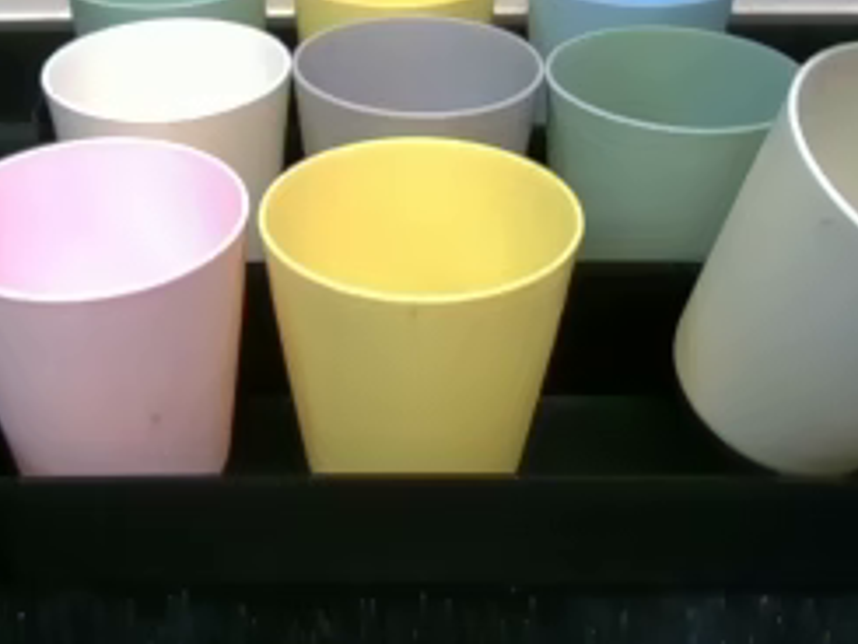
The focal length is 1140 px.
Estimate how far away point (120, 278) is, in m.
0.305
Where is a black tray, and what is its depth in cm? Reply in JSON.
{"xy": [632, 505], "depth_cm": 25.9}
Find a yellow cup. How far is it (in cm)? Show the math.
Location: (421, 229)
Opposite edges: (421, 138), (421, 470)
Size in the image = 470 - 138 = 332 px
Physical size ≈ 8.6 cm
Depth = focal length · physical size / size in the image = 1140 · 8.6 / 332 = 29.5 cm
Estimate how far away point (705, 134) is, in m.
0.306
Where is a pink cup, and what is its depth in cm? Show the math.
Location: (89, 229)
Opposite edges: (87, 141), (87, 474)
Size in the image = 474 - 141 = 333 px
Physical size ≈ 8.4 cm
Depth = focal length · physical size / size in the image = 1140 · 8.4 / 333 = 28.8 cm
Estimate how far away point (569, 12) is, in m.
0.391
